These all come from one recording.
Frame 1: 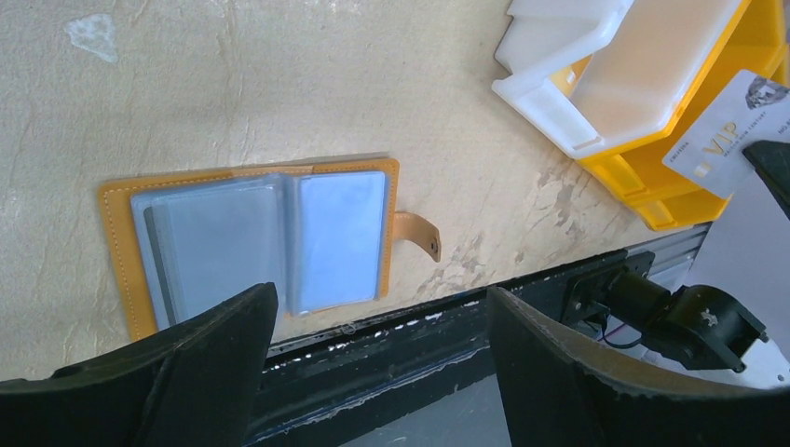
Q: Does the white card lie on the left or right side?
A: right
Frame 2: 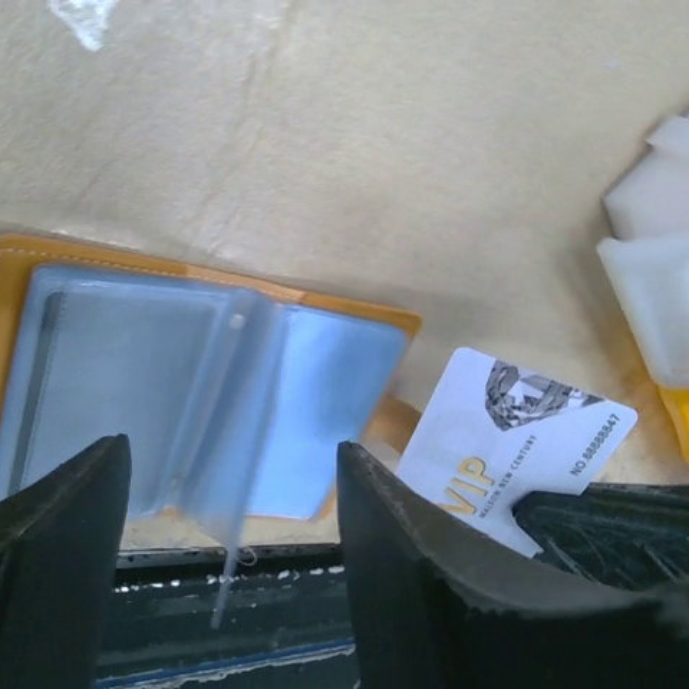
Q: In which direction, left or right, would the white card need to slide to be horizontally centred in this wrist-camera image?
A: left
